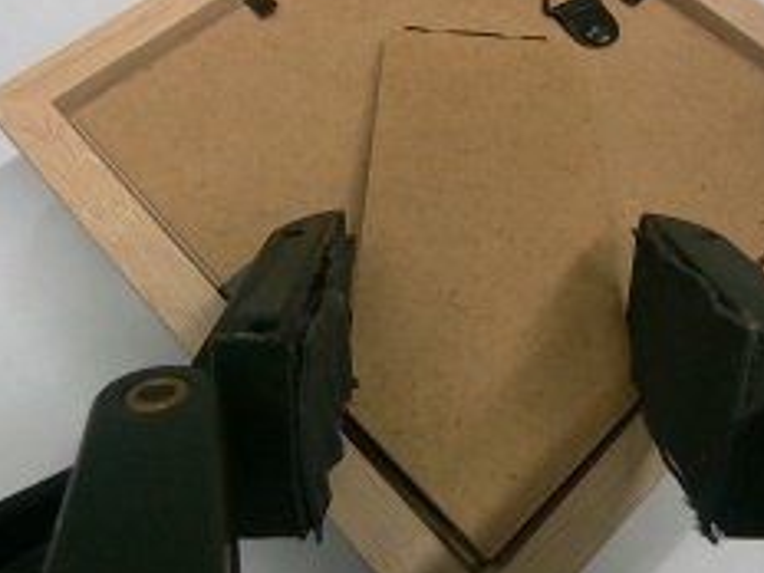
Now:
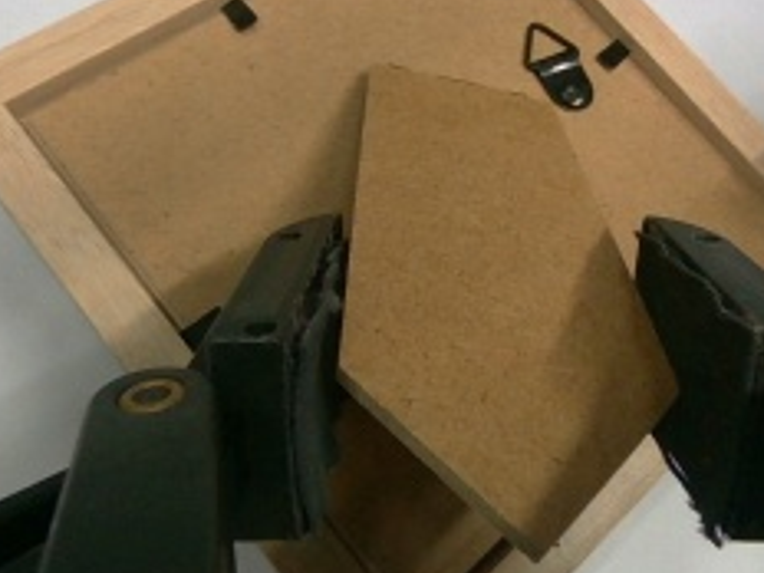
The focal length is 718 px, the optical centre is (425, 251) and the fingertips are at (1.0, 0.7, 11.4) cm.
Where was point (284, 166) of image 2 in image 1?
[311, 131]
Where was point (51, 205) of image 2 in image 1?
[93, 184]
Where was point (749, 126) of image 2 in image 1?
out of view
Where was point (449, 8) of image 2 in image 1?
out of view
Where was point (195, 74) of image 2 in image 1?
[223, 59]
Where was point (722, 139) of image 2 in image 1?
out of view
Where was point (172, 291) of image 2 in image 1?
[208, 252]
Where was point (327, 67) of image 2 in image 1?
[347, 39]
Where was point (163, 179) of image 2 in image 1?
[196, 154]
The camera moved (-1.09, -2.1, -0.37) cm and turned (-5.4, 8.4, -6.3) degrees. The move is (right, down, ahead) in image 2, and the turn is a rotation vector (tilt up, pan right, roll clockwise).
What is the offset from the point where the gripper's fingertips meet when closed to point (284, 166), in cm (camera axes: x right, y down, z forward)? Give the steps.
Match in image 1: (311, 131)
Lens distortion: small
Without the rotation = (311, 131) rotated by (5.4, -8.4, 6.3) degrees = (215, 36)
Shift in y = 36 − 166 = -130 px
Pixels from centre = 36 − 251 = -215 px
Depth = (focal length × move down − pixels from centre × move ahead) ÷ shift = (718 × (-2.1) − (-215) × (-0.37)) ÷ (-130) = (-1507.8 − 79.55) ÷ (-130) = -1587.35 ÷ (-130) = 12.2 cm
Right of the camera = (x − centre x) × depth ÷ focal length = (284 − 425) × 12.2 ÷ 718 = -2.4 cm
Down from the camera = (y − centre y) × depth ÷ focal length = (166 − 251) × 12.2 ÷ 718 = -1.4 cm
From the fingertips = (right, down, depth) − fingertips = (-2.4, -1.4, 12.2) − (1.0, 0.7, 11.4) = (-3.4, -2.1, 0.8) cm
Between the fingers? no
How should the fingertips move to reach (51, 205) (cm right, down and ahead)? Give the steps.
Match in image 1: (93, 184)
Lens distortion: small
Without the rotation = (93, 184) rotated by (5.4, -8.4, 6.3) degrees = (-37, 60)
Shift in y = 60 − 205 = -145 px
Pixels from centre = 60 − 251 = -191 px
Depth = (focal length × move down − pixels from centre × move ahead) ÷ shift = (718 × (-2.1) − (-191) × (-0.37)) ÷ (-145) = (-1507.8 − 70.67) ÷ (-145) = -1578.47 ÷ (-145) = 10.9 cm
Right of the camera = (x − centre x) × depth ÷ focal length = (51 − 425) × 10.9 ÷ 718 = -5.7 cm
Down from the camera = (y − centre y) × depth ÷ focal length = (205 − 251) × 10.9 ÷ 718 = -0.7 cm
From the fingertips = (right, down, depth) − fingertips = (-5.7, -0.7, 10.9) − (1.0, 0.7, 11.4) = (-6.7, -1.4, -0.5) cm
Between the fingers? no
